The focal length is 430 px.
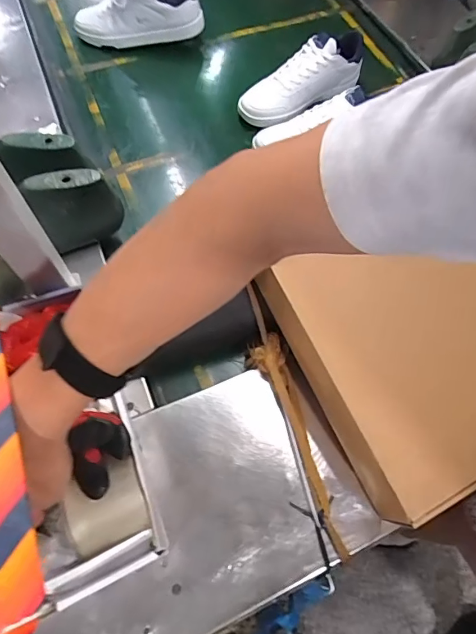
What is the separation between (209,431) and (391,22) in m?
1.147

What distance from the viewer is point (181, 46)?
920 millimetres

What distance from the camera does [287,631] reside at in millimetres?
808

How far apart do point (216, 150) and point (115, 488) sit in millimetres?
635

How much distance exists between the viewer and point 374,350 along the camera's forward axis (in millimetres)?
512

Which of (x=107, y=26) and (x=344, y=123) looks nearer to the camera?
(x=344, y=123)

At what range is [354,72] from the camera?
0.813 meters

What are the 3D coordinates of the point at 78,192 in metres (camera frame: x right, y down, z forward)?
(-0.217, -0.172, 0.591)

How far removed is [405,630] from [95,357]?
1186 millimetres

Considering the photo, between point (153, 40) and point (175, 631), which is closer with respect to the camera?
point (175, 631)

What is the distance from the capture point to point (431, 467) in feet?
1.480

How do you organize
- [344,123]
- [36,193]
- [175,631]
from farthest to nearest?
[36,193] > [175,631] > [344,123]

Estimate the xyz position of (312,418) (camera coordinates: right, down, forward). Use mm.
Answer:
(97, 130, 566)

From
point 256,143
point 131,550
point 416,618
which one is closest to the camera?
point 131,550

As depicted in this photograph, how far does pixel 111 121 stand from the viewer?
82.4 centimetres

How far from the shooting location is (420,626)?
3.543 ft

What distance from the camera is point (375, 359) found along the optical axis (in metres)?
0.508

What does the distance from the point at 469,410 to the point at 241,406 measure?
0.268 meters

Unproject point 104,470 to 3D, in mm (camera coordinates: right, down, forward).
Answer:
(-126, 144, 427)

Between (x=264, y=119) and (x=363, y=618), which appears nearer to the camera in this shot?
(x=264, y=119)

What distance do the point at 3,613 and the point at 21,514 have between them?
0.153 feet

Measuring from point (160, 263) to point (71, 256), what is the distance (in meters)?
0.471

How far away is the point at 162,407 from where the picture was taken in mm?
572
